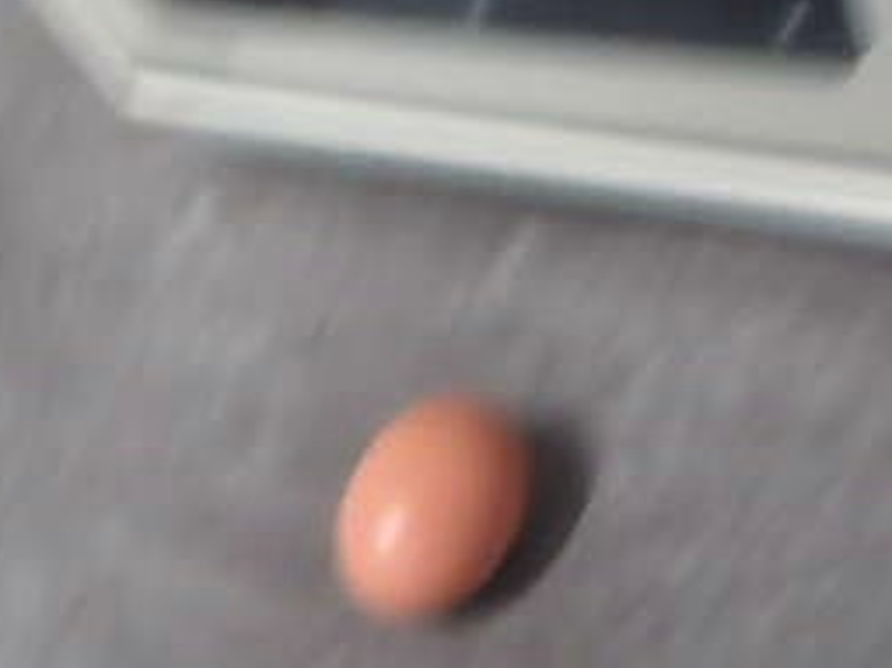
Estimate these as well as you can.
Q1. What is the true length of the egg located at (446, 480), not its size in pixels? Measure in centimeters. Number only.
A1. 6.1

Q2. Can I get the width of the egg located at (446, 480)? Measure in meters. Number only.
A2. 0.043

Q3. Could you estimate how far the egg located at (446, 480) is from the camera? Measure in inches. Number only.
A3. 14.9

